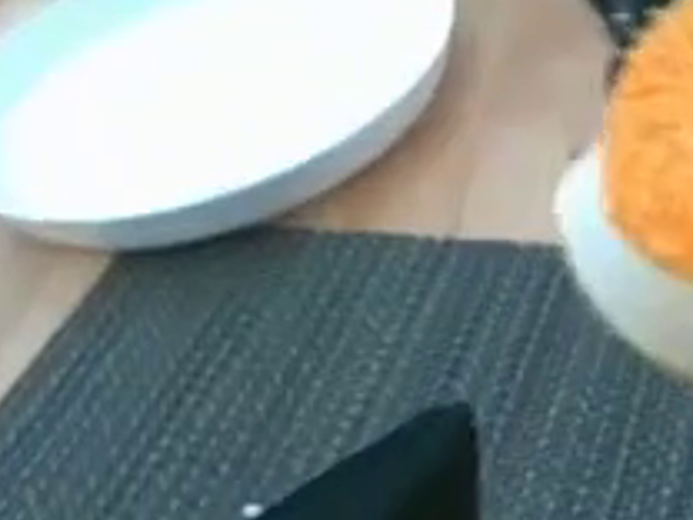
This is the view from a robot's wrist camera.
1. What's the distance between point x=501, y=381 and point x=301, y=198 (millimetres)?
Looks like 111mm.
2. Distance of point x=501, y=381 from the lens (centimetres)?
Approximately 30.4cm.
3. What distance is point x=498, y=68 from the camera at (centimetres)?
It's roughly 42.0cm from the lens.
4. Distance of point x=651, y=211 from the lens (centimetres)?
It's 9.9cm away.
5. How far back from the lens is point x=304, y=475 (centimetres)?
It's roughly 30.3cm from the lens.
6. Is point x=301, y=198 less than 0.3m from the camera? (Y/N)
N
